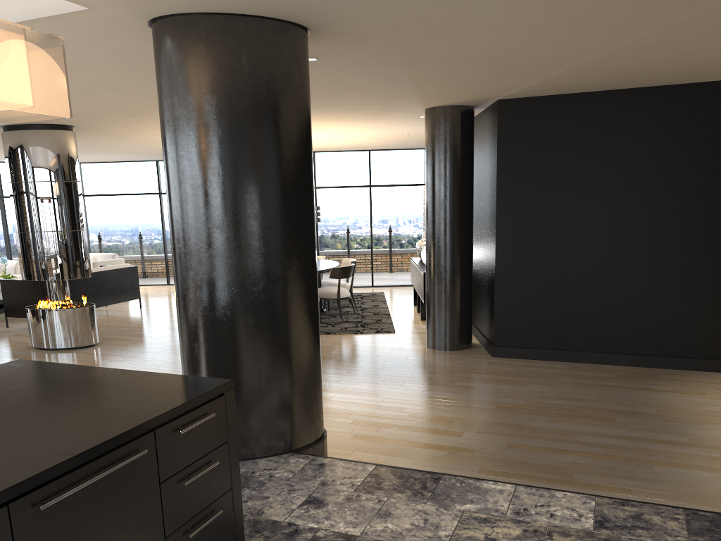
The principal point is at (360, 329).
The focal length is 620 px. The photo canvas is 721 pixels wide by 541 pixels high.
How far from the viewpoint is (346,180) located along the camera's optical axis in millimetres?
12432

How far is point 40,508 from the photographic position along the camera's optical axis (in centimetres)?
162

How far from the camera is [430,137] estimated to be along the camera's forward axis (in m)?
6.92

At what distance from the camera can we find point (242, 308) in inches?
142

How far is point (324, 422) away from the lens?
5.03m

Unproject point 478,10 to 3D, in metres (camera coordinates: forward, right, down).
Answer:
(3.35, 0.64, -1.72)

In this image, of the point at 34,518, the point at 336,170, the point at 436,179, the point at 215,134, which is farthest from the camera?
the point at 336,170

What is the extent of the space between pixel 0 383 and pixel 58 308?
5878 mm

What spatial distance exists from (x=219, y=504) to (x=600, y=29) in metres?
3.52

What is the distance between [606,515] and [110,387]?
92.2 inches

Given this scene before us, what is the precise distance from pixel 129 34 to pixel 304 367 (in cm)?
221

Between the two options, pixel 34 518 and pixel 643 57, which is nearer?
pixel 34 518

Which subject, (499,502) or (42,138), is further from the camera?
(42,138)

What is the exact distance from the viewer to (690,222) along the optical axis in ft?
19.6

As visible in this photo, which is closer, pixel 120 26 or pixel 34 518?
pixel 34 518

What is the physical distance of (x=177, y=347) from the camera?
25.7 ft

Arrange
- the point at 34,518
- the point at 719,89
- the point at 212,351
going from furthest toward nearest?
the point at 719,89
the point at 212,351
the point at 34,518

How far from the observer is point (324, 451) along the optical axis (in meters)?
4.14

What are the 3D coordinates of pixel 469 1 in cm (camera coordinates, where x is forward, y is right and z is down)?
(319, 56, -169)

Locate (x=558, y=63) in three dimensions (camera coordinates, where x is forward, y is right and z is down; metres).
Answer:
(4.77, 1.52, -2.04)

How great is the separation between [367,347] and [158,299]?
5968 mm

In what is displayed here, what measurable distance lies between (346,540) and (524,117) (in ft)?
16.4

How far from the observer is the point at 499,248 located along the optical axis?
6700 mm
